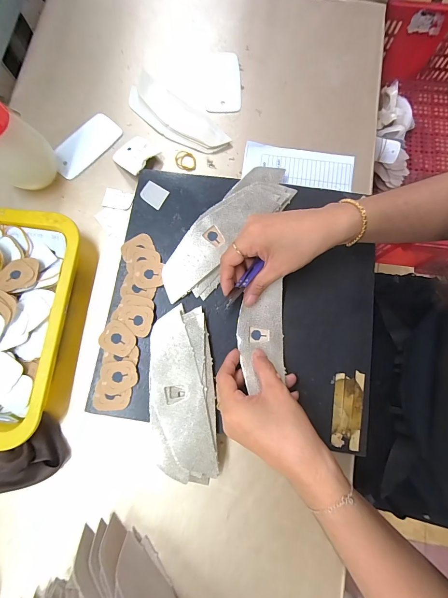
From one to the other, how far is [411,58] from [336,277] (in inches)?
32.86

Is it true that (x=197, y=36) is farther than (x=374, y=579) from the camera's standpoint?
Yes

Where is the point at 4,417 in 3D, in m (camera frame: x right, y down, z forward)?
(-0.237, 0.128, 0.317)

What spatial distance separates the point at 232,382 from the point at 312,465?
0.095 meters

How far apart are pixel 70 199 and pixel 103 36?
0.271 meters

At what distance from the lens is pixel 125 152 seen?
398 millimetres

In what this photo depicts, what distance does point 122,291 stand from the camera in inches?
13.36

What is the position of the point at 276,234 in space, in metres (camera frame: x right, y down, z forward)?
(0.050, -0.062, 0.283)

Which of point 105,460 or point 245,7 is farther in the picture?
point 245,7

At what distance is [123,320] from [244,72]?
39.9 cm

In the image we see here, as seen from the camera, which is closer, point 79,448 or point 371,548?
point 371,548

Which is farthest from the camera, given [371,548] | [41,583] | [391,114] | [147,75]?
[391,114]

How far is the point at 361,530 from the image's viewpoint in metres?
0.226

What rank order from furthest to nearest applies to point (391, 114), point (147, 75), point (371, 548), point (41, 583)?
point (391, 114)
point (147, 75)
point (41, 583)
point (371, 548)

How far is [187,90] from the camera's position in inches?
16.58

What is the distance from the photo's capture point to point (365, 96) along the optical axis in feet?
1.410

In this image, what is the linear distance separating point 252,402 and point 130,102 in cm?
43.5

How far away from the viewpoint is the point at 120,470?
326 millimetres

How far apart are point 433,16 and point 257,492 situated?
1.060 m

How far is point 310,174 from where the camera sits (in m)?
0.403

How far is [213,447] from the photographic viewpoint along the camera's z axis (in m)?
0.301

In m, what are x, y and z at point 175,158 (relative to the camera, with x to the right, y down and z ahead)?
(-0.066, -0.193, 0.404)

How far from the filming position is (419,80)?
83.6 cm
